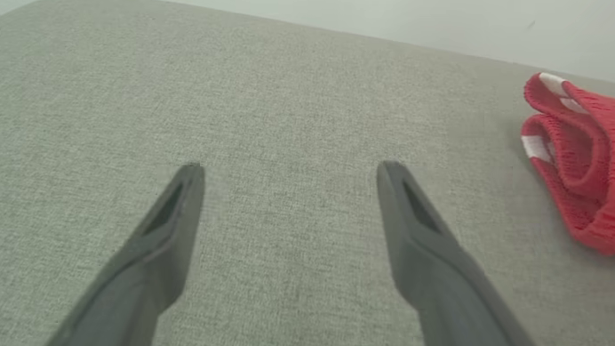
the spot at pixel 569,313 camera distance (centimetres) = 21
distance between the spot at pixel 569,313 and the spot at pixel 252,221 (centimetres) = 16
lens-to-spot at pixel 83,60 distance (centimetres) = 32
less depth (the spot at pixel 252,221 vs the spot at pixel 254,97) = spot at pixel 252,221
